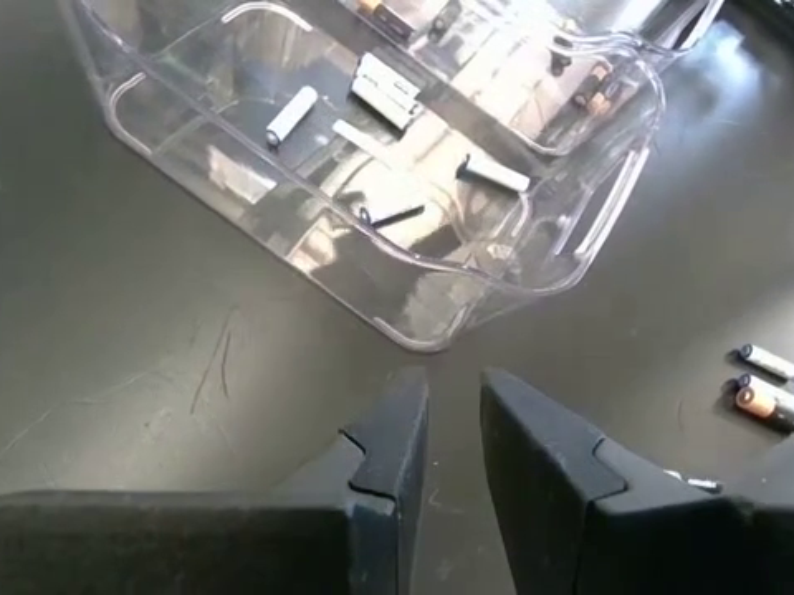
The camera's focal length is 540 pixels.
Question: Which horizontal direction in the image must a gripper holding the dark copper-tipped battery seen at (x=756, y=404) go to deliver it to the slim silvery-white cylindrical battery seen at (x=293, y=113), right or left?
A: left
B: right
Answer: A

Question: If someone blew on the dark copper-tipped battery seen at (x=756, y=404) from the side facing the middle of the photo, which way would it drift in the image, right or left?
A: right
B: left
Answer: A

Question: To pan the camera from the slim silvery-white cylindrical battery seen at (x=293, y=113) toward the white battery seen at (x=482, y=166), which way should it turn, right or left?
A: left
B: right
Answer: B

